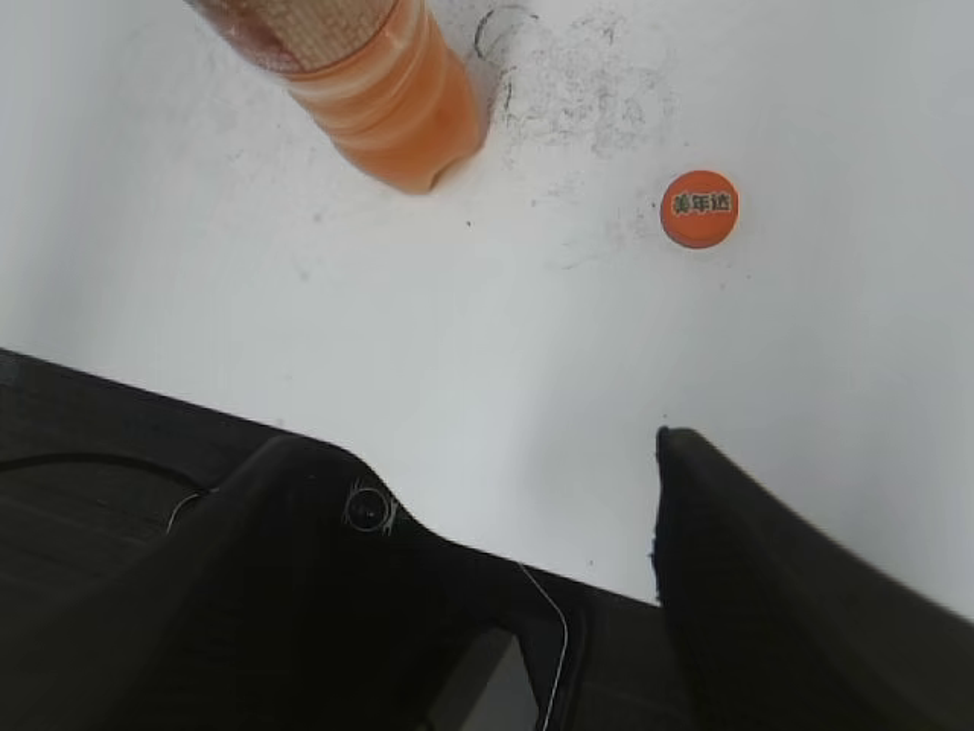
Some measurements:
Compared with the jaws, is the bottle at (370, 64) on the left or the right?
My answer: left.
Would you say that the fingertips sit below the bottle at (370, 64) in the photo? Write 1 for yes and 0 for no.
1.
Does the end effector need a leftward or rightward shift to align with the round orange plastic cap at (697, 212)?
Looks like right.
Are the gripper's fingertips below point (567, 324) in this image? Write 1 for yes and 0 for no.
1.
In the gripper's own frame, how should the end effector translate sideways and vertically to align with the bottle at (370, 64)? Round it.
Go 3 centimetres to the left and 5 centimetres up.
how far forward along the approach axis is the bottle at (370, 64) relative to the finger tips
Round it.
Approximately 13 centimetres.
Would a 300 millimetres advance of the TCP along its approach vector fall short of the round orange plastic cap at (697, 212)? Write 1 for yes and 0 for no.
0
